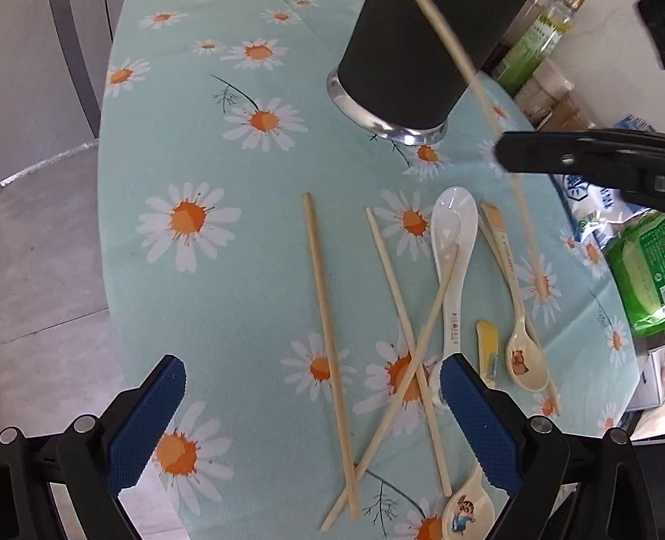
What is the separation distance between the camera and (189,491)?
0.122 m

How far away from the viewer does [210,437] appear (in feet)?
0.450

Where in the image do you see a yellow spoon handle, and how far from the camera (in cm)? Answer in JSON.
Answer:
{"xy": [489, 345], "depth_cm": 19.0}

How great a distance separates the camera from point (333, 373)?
16.0 centimetres

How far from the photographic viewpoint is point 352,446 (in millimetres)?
153

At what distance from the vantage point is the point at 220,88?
223 millimetres

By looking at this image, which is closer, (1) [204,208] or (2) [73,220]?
(1) [204,208]

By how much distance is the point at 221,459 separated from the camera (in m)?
0.134

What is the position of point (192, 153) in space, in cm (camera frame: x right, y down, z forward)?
(-9.5, -8.0, 19.3)

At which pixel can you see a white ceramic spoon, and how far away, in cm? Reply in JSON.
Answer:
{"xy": [455, 212], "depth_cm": 20.0}

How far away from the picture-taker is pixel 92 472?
44 millimetres

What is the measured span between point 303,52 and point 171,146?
176mm

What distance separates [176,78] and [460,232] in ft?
0.865

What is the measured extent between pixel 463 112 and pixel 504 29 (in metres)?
0.145

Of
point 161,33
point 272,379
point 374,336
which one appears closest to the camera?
point 272,379

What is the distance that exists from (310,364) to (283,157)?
0.138 meters

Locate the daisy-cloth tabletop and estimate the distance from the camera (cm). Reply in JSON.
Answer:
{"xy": [210, 141], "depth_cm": 20.0}

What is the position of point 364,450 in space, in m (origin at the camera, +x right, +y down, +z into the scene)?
(0.019, 0.099, 0.154)

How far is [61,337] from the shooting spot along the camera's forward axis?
0.810m

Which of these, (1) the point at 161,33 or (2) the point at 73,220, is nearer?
(1) the point at 161,33
